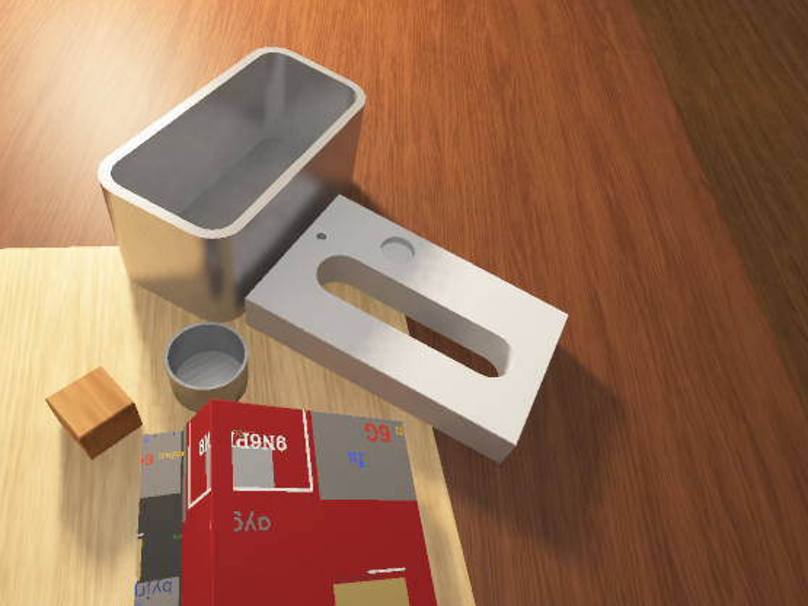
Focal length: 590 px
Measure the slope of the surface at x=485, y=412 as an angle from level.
0°.
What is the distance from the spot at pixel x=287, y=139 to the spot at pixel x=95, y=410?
243 mm.
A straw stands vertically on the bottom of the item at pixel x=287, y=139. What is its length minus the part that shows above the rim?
71 mm.
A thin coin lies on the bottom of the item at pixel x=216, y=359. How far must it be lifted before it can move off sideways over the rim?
27 mm.
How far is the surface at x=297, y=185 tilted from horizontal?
89°.
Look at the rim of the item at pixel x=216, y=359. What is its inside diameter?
37 mm.
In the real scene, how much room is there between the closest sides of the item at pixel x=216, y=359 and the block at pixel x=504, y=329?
21 mm.
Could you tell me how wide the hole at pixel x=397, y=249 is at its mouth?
22 mm.
